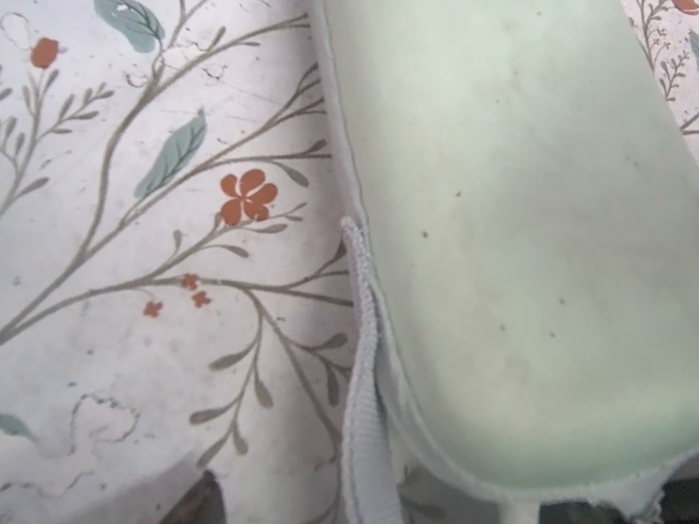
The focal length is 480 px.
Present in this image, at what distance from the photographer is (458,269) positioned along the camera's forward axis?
0.087 m

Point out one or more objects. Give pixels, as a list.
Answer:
- grey ribbed strap [372,402]

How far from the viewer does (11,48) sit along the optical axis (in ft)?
0.432

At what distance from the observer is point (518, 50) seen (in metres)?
0.107

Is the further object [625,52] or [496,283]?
[625,52]

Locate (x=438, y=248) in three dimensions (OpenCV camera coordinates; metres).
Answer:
(0.017, -0.003, 0.088)

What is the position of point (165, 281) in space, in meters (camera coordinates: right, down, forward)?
(-0.042, 0.004, 0.117)

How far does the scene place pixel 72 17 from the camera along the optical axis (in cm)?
13.7

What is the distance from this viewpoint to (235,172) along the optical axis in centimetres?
12.8

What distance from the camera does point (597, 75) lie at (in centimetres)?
10.7

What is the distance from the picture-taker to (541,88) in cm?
10.4

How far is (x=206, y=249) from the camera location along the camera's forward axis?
0.120 m

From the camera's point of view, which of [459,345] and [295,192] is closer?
[459,345]

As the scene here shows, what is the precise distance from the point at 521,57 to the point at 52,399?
0.122m

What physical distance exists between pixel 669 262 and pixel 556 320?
0.029m

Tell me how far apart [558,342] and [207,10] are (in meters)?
0.129

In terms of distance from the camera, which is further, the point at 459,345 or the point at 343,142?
the point at 343,142

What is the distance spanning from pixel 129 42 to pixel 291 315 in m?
0.086
